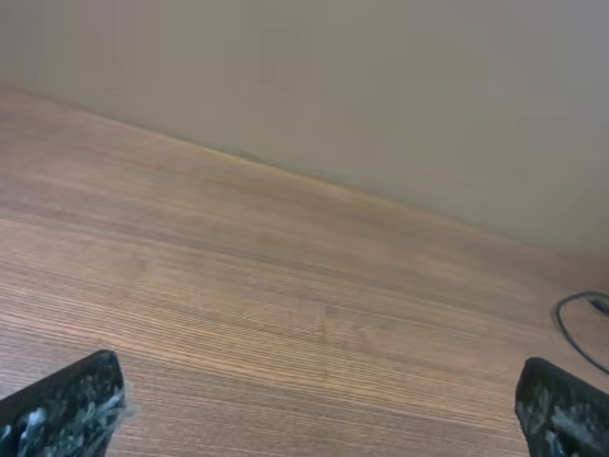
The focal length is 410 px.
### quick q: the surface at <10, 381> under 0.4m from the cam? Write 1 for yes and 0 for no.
1

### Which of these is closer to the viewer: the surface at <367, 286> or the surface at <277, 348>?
the surface at <277, 348>

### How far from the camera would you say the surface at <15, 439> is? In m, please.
approximately 0.065m

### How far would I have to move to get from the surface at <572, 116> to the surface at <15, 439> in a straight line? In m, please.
approximately 0.712m

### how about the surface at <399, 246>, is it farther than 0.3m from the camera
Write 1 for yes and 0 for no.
1

